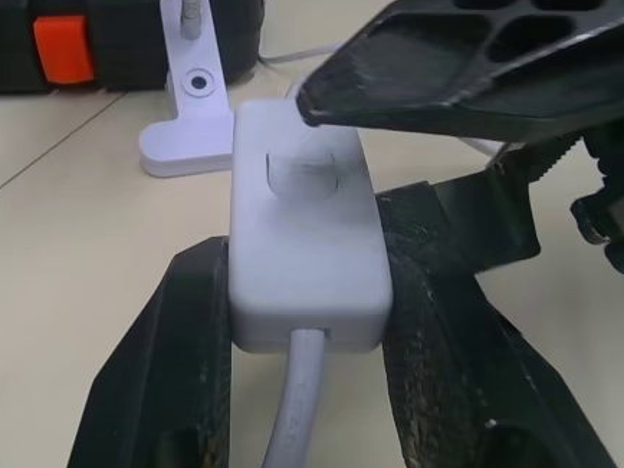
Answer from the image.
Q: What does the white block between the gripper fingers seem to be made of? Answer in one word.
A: Plastic
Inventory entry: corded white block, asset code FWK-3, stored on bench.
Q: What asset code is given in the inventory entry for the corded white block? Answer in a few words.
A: Asset code FWK-3
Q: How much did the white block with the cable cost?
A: I can't tell its price from the photo.
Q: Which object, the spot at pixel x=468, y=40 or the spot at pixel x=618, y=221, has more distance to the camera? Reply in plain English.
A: Depth comparison of the spot at pixel x=468, y=40 and the spot at pixel x=618, y=221: the farther is the spot at pixel x=618, y=221.
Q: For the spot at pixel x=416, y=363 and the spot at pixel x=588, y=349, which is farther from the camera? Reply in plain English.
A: In this photo, of the spot at pixel x=416, y=363 and the spot at pixel x=588, y=349, the more distant one is the spot at pixel x=588, y=349.
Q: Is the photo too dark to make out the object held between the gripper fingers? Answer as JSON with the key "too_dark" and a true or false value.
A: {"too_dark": false}
